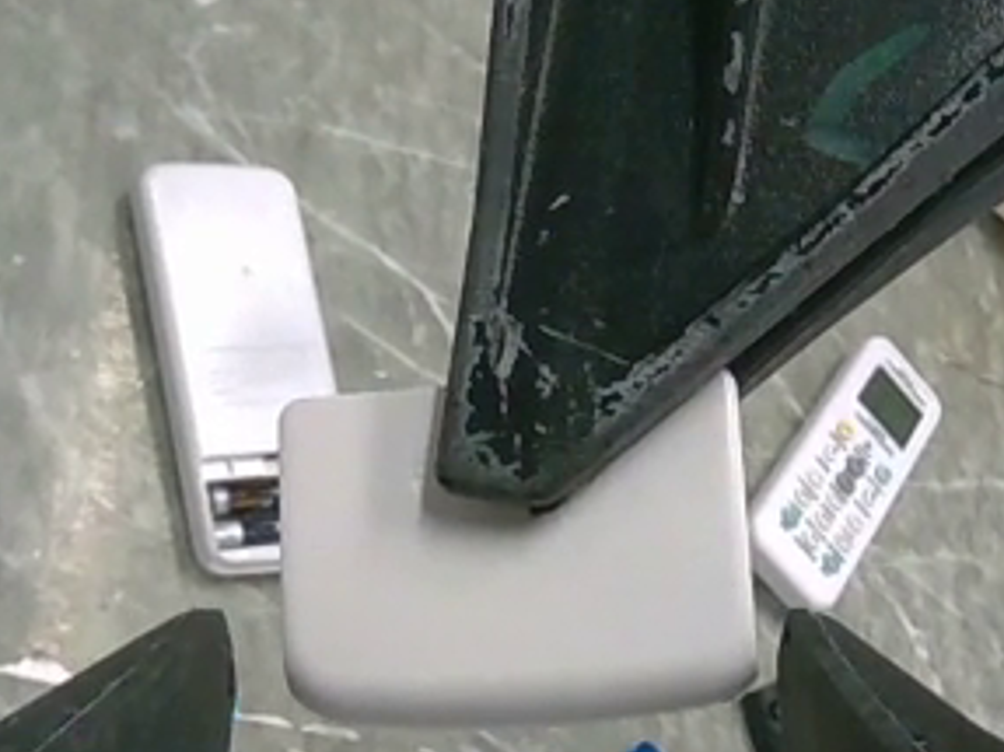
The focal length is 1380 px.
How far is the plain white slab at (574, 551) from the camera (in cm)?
14.3
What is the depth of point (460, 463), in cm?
13.7
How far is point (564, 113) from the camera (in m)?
0.14
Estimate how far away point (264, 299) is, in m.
0.44
